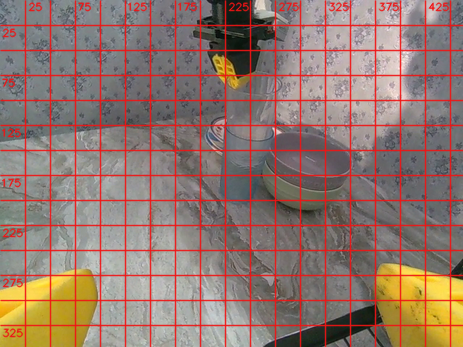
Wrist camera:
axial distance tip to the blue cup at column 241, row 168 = 0.364 m
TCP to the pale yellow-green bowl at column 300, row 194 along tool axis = 0.349 m
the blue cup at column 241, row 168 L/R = Right
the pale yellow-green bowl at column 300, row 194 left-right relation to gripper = Right
